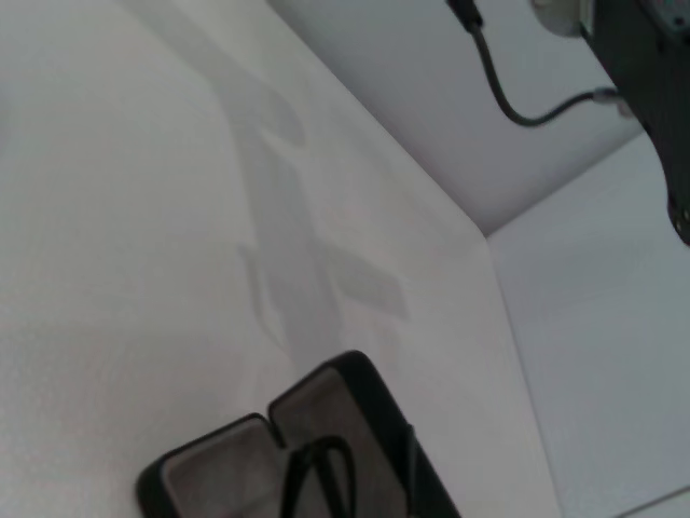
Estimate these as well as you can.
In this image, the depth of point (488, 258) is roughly 699 mm.
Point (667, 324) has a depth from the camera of 515 mm.
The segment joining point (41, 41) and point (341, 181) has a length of 250 mm.
